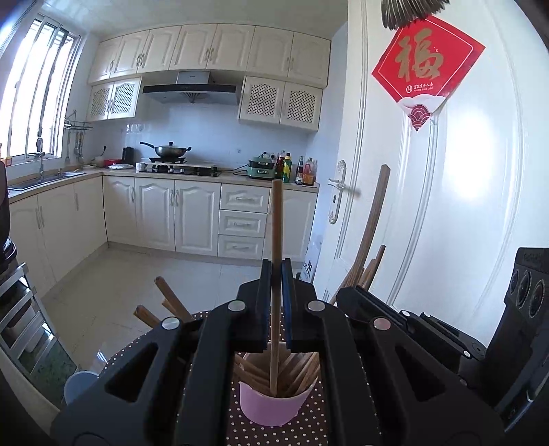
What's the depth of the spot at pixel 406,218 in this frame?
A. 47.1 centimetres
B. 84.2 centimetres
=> A.
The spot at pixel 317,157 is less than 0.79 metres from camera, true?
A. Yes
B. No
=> B.
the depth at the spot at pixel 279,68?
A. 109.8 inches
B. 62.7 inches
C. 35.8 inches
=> B.
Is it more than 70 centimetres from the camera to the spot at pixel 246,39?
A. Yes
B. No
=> A.
